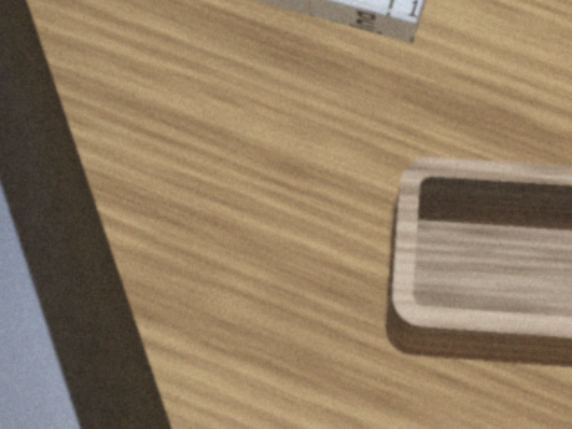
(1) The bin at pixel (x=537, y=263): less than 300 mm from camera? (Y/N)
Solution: N
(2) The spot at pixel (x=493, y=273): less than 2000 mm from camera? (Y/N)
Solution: Y
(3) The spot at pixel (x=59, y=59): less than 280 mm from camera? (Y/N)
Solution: N
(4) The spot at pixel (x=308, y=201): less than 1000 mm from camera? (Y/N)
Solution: Y
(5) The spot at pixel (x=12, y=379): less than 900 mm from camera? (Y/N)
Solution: Y
